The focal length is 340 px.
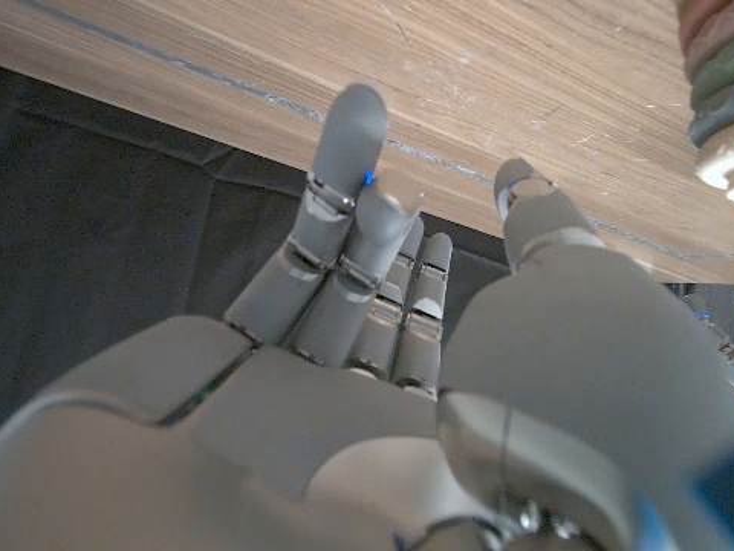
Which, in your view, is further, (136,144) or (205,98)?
(136,144)

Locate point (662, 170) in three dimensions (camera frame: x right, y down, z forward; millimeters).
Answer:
(326, -106, 355)

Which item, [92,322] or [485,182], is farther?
[92,322]

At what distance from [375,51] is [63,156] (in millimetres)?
602

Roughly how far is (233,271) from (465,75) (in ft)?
1.669

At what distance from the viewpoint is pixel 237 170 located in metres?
0.666

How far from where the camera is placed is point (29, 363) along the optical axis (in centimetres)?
59.2

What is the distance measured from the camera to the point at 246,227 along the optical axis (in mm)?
663

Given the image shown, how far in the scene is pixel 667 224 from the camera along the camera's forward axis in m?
0.475

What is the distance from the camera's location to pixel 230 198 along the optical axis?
0.661m

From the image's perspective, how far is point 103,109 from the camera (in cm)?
62.6

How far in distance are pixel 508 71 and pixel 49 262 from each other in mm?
734

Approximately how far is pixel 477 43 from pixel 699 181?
303 millimetres

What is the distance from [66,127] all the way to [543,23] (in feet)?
2.429

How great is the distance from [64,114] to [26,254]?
0.225 meters

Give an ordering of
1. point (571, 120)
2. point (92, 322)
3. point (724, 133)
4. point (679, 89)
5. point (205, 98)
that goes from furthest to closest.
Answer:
1. point (92, 322)
2. point (205, 98)
3. point (571, 120)
4. point (679, 89)
5. point (724, 133)

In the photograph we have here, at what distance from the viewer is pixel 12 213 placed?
60.8cm

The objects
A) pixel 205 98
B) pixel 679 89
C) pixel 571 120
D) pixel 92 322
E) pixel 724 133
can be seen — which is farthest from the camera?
pixel 92 322

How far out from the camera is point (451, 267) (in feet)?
2.529

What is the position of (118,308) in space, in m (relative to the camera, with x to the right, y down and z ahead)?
(-0.424, 0.054, 0.620)

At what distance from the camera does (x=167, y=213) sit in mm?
641

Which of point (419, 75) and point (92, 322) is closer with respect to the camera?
point (419, 75)

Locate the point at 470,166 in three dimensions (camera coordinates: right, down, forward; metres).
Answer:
(0.145, -0.140, 0.472)
